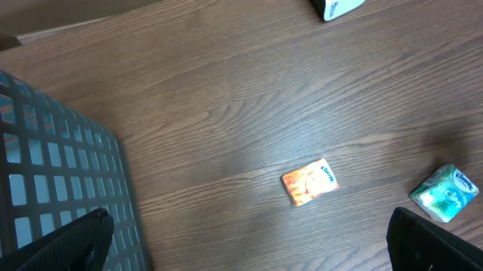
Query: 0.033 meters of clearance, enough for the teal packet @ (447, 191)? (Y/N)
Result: N
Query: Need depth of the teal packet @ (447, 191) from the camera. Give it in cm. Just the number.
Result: 34
